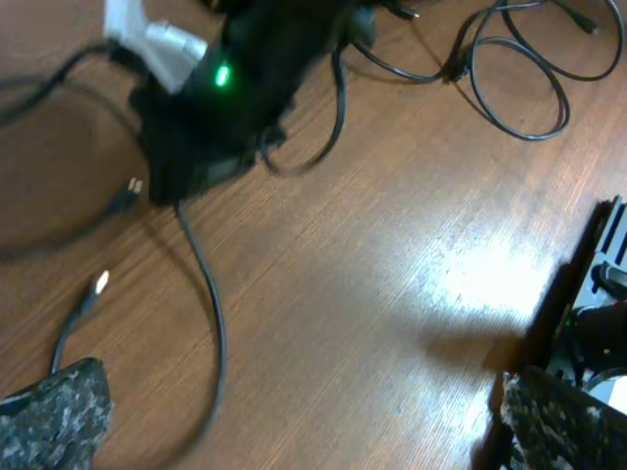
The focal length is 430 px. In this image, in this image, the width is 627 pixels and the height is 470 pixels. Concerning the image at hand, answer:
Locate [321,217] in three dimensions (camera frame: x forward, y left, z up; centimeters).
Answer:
(40.1, -0.8, 1.7)

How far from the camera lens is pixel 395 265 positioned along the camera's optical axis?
0.405m

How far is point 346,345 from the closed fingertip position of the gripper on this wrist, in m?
0.279

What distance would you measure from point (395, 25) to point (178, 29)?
0.258 metres

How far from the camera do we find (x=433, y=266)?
41.6 cm

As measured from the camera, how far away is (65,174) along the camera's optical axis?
1.147 feet

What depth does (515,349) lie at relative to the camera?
41.1 centimetres

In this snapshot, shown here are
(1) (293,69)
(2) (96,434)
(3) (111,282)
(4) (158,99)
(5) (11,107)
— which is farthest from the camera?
(5) (11,107)

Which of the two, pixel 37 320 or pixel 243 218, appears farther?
pixel 243 218

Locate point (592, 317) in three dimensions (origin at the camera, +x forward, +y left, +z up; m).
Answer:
(0.386, -0.258, -0.077)

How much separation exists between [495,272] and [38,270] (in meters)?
0.413

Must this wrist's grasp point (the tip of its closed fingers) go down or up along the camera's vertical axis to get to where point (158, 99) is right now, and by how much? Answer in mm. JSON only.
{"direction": "up", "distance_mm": 118}

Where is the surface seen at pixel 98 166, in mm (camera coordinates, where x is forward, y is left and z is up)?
(359, 181, 58)

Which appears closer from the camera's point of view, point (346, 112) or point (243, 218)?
point (243, 218)

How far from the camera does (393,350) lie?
0.376 metres

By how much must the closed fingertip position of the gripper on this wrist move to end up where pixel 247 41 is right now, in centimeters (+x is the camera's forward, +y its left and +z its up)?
(12.9, 3.5, 13.7)

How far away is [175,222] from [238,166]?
102 mm

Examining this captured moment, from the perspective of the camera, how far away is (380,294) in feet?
1.283

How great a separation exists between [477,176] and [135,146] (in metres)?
0.354

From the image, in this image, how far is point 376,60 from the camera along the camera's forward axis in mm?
485

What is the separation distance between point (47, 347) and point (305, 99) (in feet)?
1.044

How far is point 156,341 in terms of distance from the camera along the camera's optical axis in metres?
0.326

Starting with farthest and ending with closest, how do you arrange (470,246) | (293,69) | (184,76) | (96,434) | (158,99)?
(470,246)
(184,76)
(158,99)
(293,69)
(96,434)

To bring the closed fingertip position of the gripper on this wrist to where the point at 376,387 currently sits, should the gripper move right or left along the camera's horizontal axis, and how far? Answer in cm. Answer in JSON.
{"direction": "right", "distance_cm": 5.4}

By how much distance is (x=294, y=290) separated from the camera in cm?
37.0

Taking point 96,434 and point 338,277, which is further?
point 338,277

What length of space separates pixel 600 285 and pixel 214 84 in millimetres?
428
